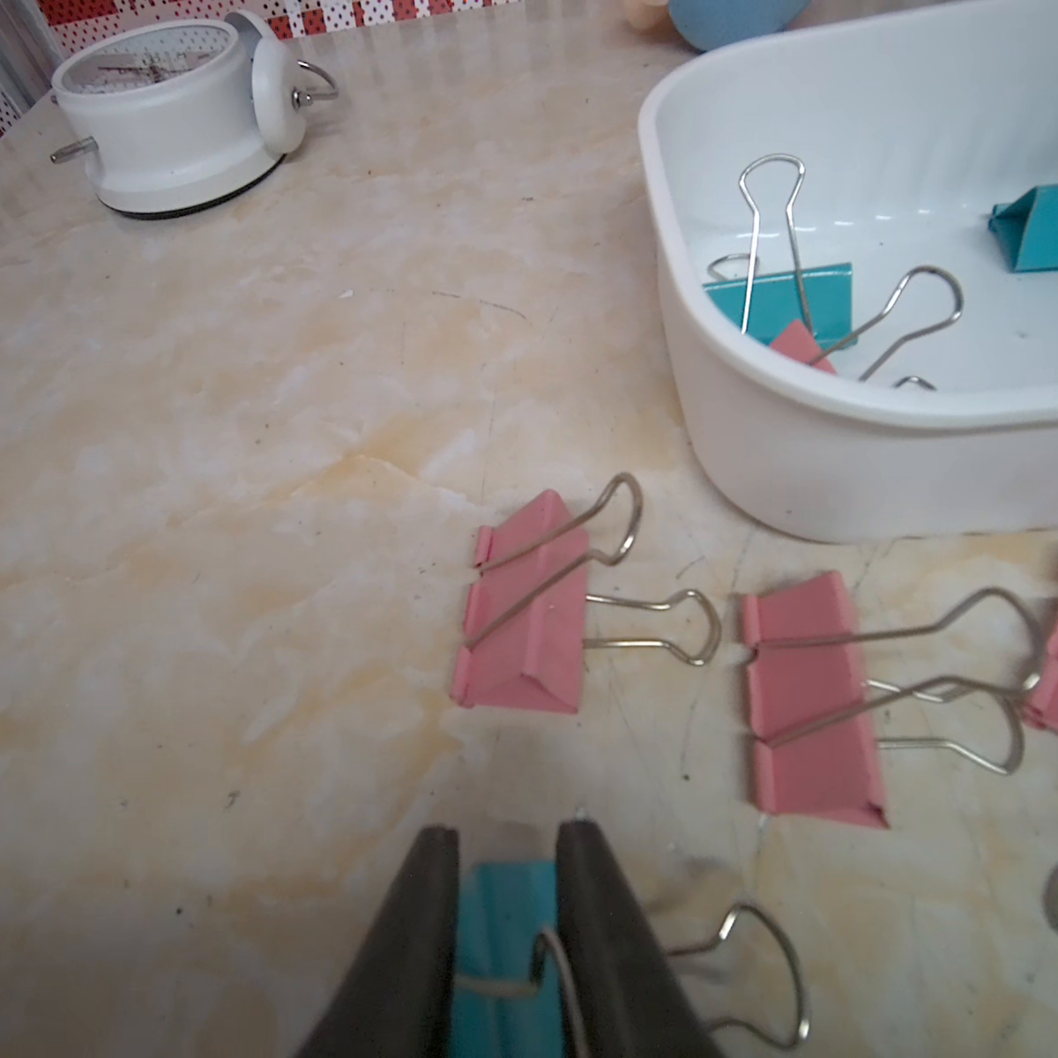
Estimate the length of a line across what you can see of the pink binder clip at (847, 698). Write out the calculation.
Physical size ≈ 6.1 cm
Edge pixels: (748, 689), (1016, 715)
Size in the image = sqrt((1016 - 748)^2 + (715 - 689)^2) = 269 px
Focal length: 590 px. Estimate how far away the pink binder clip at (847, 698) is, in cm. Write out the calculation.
Depth = focal length * physical size / size in the image = 590 * 6.1 / 269 = 13.4 cm
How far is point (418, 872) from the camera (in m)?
0.082
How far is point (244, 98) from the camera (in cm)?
31.7
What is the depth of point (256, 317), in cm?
26.8
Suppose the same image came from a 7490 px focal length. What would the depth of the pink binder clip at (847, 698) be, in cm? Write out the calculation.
Depth = focal length * physical size / size in the image = 7490 * 6.1 / 269 = 169.8 cm
